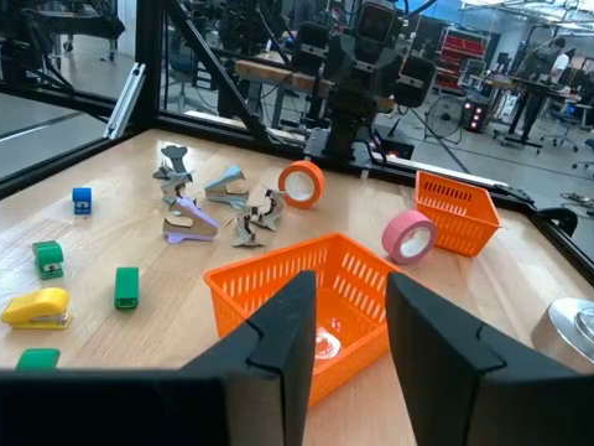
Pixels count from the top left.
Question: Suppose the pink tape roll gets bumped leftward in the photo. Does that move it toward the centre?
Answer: yes

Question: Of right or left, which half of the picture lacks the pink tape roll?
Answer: left

